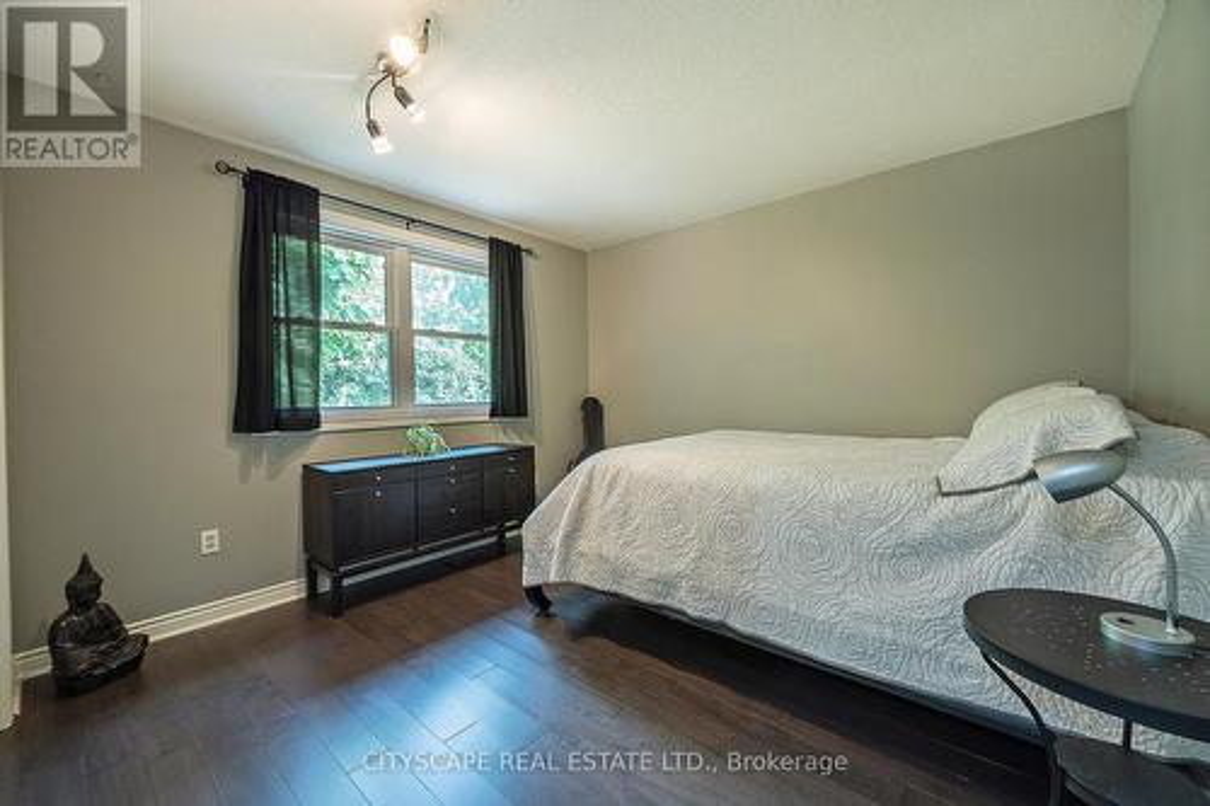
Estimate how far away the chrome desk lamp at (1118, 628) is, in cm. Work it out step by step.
Opposite edges: (1078, 449), (1165, 654)
Physical size ≈ 40.4 cm
Apparent size = √((1165 − 1078)² + (654 − 449)²) = 223 px
Focal length ≈ 500 px
Depth = focal length × physical size / apparent size = 500 × 40.4 / 223 = 90.6 cm
